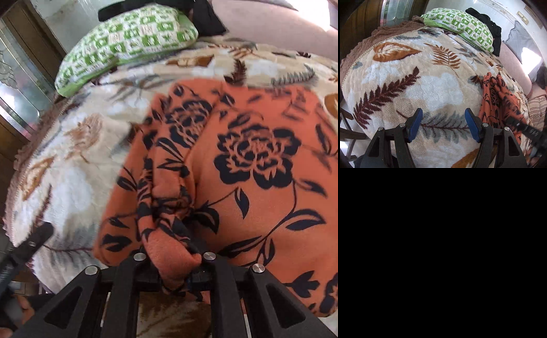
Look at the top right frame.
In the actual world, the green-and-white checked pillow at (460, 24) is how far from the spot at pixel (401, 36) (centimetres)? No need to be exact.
They're about 33 cm apart.
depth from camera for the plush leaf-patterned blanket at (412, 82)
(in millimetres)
It's 165 mm away.
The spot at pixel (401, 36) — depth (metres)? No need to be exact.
Close to 0.25 m.
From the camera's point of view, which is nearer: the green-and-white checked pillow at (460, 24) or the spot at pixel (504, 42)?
The green-and-white checked pillow at (460, 24) is the nearer one.
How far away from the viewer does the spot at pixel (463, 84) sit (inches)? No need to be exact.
Its depth is about 9 in.
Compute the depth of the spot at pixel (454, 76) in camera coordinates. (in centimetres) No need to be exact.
Somewhere near 21 cm.
